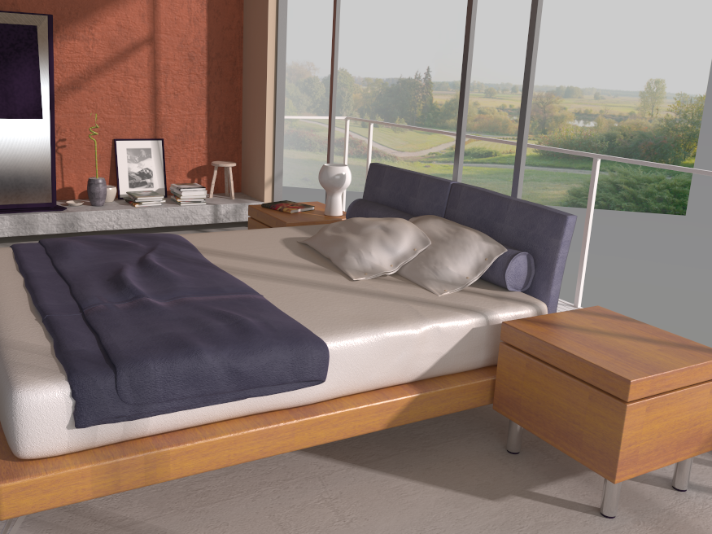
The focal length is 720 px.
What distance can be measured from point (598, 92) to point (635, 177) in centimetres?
289

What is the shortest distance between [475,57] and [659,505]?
69.1 ft

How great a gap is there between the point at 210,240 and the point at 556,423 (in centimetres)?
214

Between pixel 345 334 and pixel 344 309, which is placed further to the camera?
pixel 344 309

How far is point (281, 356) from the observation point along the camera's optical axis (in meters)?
2.51

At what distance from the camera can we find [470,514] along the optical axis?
103 inches

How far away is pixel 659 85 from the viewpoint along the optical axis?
21.8 meters

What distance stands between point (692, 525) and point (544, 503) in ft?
1.68

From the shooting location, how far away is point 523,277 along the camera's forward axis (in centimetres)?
334

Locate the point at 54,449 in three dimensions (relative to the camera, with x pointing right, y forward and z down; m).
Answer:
(-0.93, 2.21, 0.56)

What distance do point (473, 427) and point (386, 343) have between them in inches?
29.6

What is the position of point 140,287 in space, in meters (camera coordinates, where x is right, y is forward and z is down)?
(-0.89, 2.96, 0.09)

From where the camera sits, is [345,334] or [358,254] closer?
[345,334]

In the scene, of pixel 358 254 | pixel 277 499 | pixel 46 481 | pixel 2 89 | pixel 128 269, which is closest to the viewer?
pixel 46 481

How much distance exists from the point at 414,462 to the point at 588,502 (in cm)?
67

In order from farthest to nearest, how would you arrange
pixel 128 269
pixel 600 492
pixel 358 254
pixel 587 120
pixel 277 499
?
pixel 587 120
pixel 358 254
pixel 128 269
pixel 600 492
pixel 277 499

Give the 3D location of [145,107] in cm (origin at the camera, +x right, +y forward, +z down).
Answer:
(-196, 663, -149)

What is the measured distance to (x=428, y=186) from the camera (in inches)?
161

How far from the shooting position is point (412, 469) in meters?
2.88

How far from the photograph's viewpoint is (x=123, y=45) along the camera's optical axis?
639cm

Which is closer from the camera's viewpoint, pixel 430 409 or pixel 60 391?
pixel 60 391

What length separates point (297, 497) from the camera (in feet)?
8.68

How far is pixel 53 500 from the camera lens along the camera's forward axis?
218 centimetres
